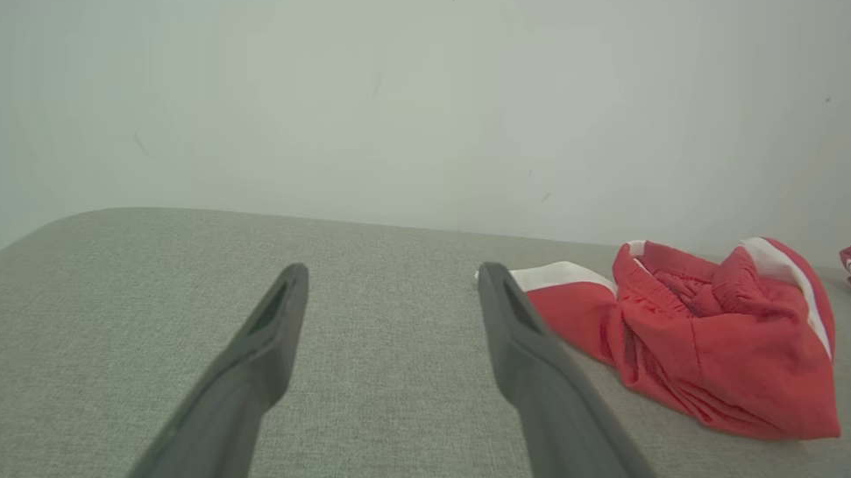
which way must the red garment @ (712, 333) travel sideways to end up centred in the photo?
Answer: left
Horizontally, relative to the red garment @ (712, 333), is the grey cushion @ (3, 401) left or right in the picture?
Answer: left
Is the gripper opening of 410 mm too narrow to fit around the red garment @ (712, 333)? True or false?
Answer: false
